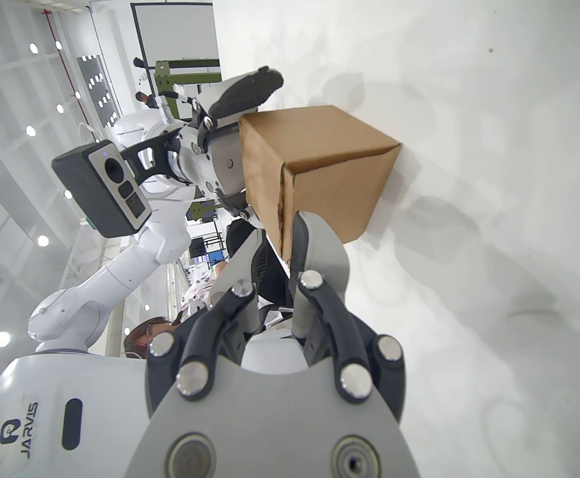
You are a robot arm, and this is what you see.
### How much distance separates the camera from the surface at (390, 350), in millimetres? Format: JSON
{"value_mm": 66}

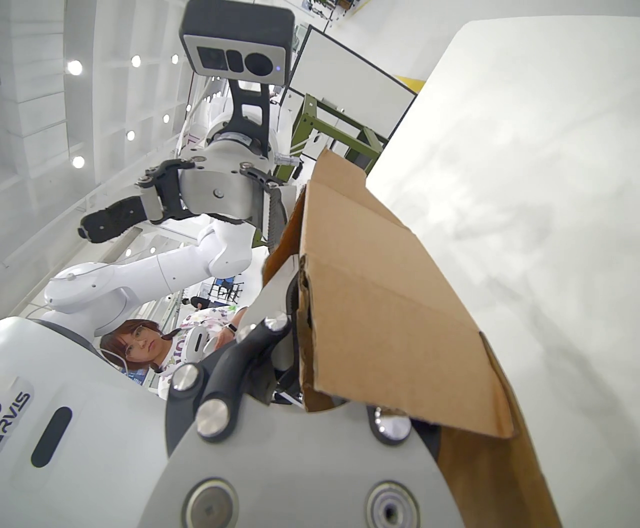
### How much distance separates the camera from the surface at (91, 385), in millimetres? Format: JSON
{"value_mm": 309}

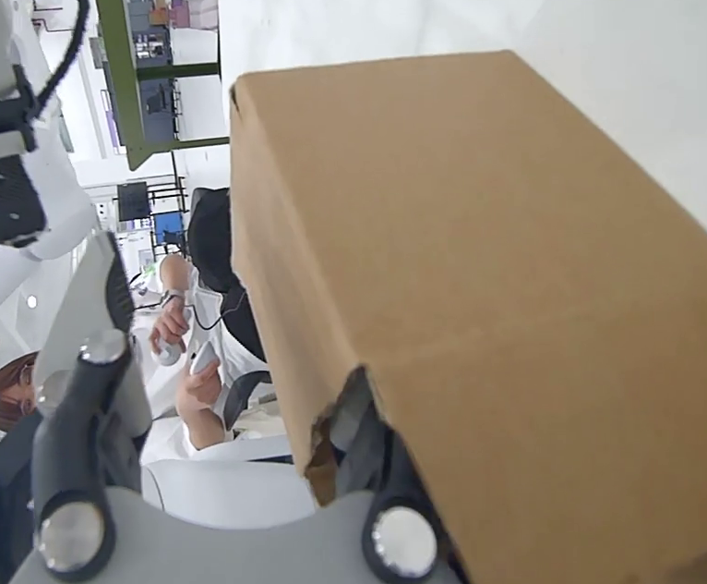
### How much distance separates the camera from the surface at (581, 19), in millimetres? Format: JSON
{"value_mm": 101}

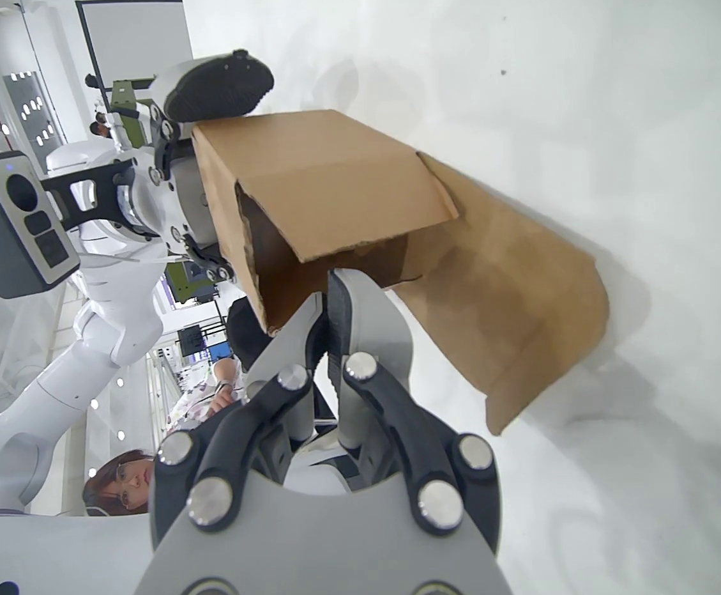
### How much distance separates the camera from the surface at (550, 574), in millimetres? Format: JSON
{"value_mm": 140}

